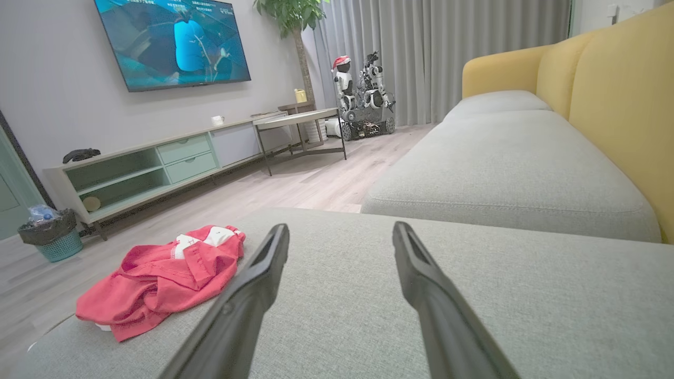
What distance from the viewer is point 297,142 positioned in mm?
3139

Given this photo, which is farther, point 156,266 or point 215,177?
point 215,177

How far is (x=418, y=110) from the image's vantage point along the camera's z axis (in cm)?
350.5

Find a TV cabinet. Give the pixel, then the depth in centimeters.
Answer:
(158,168), 188.3 centimeters

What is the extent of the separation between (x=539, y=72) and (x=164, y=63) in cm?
296.3

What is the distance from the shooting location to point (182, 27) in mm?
2132

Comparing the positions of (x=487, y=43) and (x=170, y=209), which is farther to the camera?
(x=487, y=43)

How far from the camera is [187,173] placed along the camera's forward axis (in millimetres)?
2041

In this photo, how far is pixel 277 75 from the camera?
3.174 meters

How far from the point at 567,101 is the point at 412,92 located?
251.2 centimetres

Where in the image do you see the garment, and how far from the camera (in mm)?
(158, 276), 317 mm

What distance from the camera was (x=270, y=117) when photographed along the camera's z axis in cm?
267.7

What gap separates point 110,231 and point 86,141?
24.83 inches

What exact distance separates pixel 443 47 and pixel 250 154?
2605 mm

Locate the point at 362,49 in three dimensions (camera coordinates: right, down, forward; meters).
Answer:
(0.332, -2.214, 3.533)

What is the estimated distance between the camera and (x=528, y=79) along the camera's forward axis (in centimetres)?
211.1

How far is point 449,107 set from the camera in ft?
10.869

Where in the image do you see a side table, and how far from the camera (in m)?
(298,120), 2.119 m

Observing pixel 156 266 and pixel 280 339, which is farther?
pixel 156 266

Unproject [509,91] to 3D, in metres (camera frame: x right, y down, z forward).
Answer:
(1.446, -1.007, 2.143)
